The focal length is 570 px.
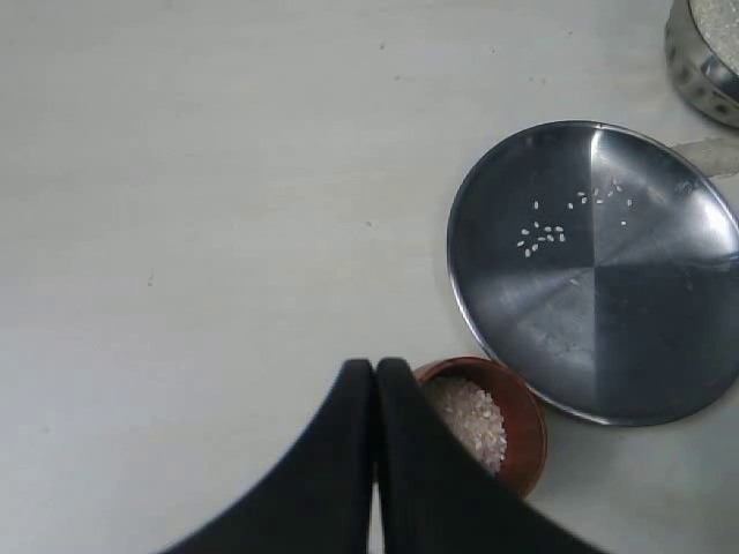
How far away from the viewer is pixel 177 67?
0.394 metres

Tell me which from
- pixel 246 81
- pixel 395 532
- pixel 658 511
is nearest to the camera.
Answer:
pixel 395 532

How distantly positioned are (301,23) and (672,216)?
0.295 metres

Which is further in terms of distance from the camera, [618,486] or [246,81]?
[246,81]

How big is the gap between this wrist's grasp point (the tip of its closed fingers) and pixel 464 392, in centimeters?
19.3

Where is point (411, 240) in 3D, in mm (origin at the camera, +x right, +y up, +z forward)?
(29, 7, 369)

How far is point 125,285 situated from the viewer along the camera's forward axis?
335mm

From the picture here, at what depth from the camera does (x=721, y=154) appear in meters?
0.417

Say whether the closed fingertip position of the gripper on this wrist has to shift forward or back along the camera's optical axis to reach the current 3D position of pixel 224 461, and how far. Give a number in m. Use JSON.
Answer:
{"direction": "forward", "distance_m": 0.187}

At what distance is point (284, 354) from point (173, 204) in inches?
4.66

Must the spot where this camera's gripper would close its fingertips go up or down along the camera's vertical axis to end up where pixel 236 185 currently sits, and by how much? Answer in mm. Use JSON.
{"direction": "up", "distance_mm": 75}

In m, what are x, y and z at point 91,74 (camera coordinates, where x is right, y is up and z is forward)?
(-0.184, 0.118, 0.383)

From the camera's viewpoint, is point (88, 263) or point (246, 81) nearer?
point (88, 263)

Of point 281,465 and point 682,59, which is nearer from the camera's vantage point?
point 281,465

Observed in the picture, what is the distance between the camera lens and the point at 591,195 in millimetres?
394

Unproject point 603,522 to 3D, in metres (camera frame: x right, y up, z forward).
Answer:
(0.131, -0.151, 0.319)

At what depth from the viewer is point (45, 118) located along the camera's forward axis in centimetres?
36.7

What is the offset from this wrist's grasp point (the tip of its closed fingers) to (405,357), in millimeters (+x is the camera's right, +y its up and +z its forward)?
(21, -32, 220)

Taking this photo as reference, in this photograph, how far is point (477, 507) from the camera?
0.066 metres

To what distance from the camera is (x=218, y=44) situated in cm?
40.5

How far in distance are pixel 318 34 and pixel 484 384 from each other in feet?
0.911

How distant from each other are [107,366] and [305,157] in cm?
17.5

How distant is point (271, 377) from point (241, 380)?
17 millimetres

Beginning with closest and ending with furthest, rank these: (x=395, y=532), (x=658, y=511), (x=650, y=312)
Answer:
(x=395, y=532) < (x=658, y=511) < (x=650, y=312)

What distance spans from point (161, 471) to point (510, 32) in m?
0.387

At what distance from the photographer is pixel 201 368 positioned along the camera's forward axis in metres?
0.322

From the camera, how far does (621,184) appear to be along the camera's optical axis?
0.397 metres
